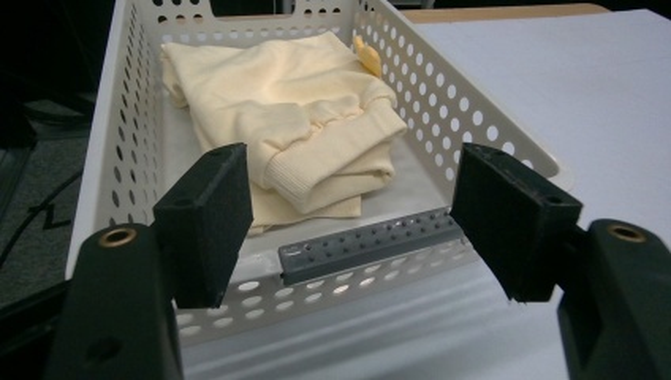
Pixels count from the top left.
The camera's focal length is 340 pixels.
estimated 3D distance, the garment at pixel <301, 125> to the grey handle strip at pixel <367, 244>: 11 centimetres
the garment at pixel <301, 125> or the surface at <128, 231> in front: the surface at <128, 231>
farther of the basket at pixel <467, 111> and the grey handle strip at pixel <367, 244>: the basket
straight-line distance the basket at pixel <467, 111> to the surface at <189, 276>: 19 centimetres
